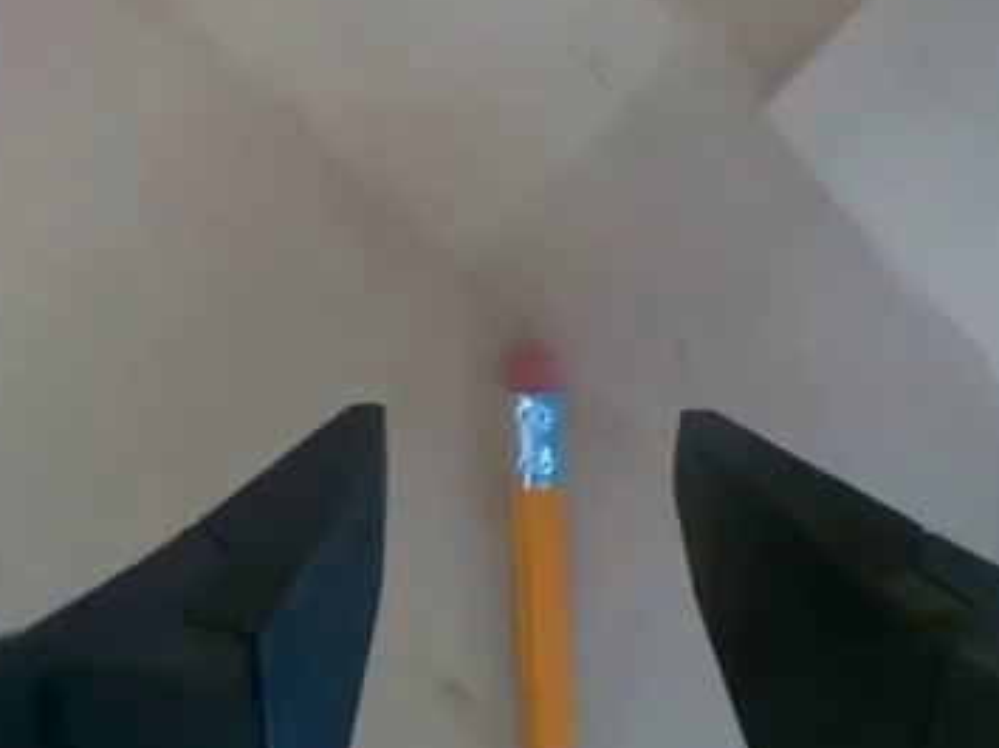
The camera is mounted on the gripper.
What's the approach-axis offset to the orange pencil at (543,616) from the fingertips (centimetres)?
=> 1.4
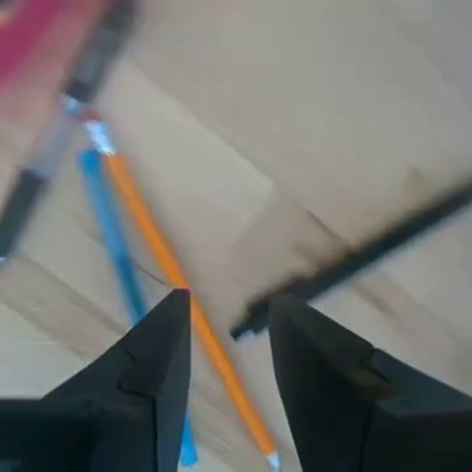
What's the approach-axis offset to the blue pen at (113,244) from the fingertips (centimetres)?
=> 8.2
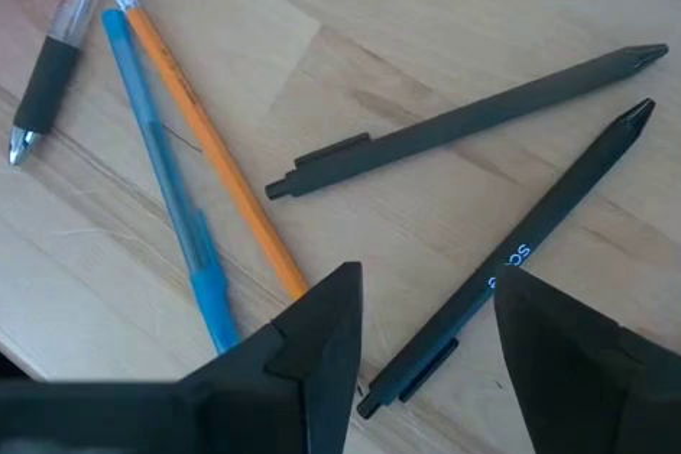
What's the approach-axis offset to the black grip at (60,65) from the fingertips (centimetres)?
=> 10.2
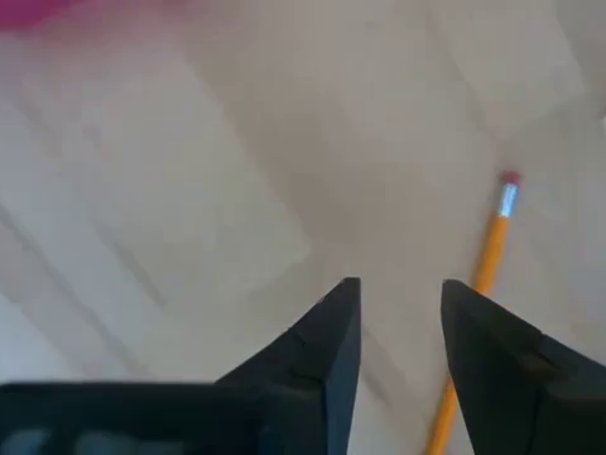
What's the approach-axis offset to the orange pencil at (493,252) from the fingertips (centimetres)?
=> 8.0
